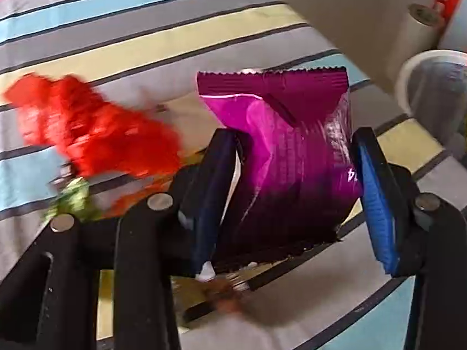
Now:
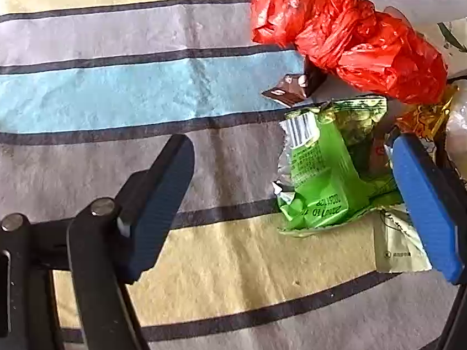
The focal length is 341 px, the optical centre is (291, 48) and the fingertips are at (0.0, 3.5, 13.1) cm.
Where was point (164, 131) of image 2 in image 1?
out of view
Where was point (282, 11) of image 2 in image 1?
[29, 119]
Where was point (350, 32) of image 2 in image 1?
[68, 129]
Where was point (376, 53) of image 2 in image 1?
[90, 143]
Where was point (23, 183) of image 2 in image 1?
out of view
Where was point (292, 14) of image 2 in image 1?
[35, 120]
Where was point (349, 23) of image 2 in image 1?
[66, 121]
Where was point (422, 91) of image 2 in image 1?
[150, 163]
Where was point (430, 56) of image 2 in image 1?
[143, 132]
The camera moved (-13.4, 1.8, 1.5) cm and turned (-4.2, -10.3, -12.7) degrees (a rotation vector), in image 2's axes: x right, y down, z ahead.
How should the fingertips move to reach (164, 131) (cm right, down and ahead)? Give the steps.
Match in image 1: out of view, so can't triangulate
Depth by eye ≈ 16.9 cm
Right of the camera ≈ -6.8 cm
Down from the camera ≈ 4.4 cm
From the fingertips = (right, down, depth) - fingertips = (-6.8, 4.4, 16.9) - (0.0, 3.5, 13.1) = (-6.8, 0.9, 3.8) cm
Would closing now pinch that exact spot? no
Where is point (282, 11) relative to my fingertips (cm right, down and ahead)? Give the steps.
Match in image 1: (29, 119)
Lens distortion: too large to triangulate
Depth by eye ≈ 18.0 cm
Right of the camera = (x - centre x) · depth / focal length = (282 - 291) · 18.0 / 341 = -0.5 cm
Down from the camera = (y - centre y) · depth / focal length = (11 - 48) · 18.0 / 341 = -2.0 cm
From the fingertips = (right, down, depth) - fingertips = (-0.5, -2.0, 18.0) - (0.0, 3.5, 13.1) = (-0.5, -5.5, 4.9) cm
Would closing now pinch that exact spot? no
